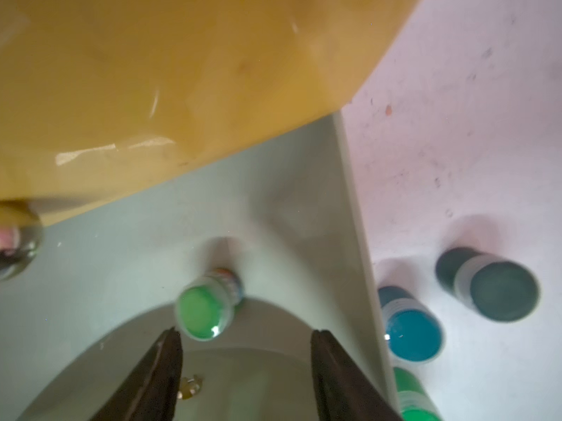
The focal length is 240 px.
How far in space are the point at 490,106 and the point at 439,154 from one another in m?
0.039

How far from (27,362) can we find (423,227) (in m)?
0.279

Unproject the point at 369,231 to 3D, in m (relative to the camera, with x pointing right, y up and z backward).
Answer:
(0.063, -0.015, -0.183)

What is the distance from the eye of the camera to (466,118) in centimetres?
17.4

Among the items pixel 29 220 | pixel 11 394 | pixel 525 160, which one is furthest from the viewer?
pixel 525 160

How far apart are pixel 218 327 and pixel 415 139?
178mm

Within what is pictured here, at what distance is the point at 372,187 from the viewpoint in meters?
0.181

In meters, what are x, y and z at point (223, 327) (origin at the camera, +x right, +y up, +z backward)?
(-0.038, -0.071, -0.151)

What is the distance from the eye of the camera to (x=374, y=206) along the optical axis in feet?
0.596

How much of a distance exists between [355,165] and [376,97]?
0.150 ft

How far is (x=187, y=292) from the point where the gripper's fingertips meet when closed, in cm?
7.2

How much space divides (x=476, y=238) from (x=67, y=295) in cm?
29.2

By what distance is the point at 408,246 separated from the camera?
0.182m

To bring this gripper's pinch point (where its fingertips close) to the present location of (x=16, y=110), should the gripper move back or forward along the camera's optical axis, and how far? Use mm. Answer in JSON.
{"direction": "back", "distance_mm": 59}

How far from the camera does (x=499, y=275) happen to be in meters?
0.150

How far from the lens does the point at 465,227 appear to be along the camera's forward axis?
179 mm

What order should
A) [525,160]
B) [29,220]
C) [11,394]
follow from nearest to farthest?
[29,220]
[11,394]
[525,160]

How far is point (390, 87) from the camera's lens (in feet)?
0.577

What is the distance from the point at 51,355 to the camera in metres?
0.144

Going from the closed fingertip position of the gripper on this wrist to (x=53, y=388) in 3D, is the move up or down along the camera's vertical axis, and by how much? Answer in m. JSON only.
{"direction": "down", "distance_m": 0.059}

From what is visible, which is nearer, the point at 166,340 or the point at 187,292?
the point at 166,340

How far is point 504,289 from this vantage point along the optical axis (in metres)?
0.149

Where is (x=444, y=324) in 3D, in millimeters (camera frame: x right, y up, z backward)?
(114, -75, -184)

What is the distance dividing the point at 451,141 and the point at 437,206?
4.2 cm

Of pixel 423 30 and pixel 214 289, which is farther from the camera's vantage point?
pixel 423 30

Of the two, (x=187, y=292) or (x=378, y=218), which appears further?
(x=378, y=218)

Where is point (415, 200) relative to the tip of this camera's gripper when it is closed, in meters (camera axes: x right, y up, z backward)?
(0.104, 0.057, -0.085)
